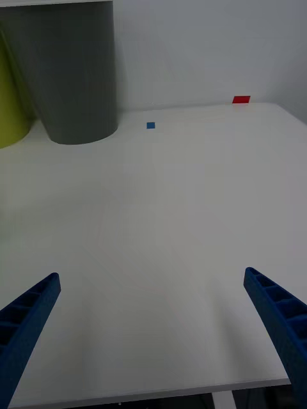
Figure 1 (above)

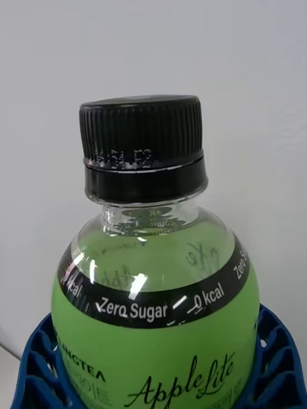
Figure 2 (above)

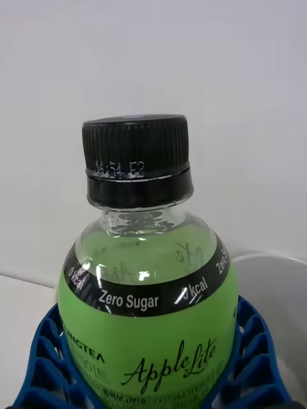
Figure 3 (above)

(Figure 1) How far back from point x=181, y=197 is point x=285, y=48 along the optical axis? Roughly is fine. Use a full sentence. The extra depth of point x=285, y=48 over point x=181, y=197 is 23cm.
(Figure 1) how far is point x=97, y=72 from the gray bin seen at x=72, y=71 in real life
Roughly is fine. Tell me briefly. Straight-line distance, the gray bin seen at x=72, y=71 to point x=97, y=72: 4cm.
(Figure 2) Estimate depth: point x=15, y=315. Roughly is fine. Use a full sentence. The distance from the camera to point x=15, y=315 is 53cm.
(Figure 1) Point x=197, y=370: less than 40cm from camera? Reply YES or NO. YES
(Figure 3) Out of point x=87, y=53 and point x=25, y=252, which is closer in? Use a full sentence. From the camera's viewpoint, the closer of point x=87, y=53 and point x=25, y=252 is point x=87, y=53.
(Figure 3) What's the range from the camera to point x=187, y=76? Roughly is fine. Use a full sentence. The estimated depth of point x=187, y=76 from the camera is 28cm.
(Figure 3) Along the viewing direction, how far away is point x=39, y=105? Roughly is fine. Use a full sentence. Point x=39, y=105 appears at a camera distance of 35cm.
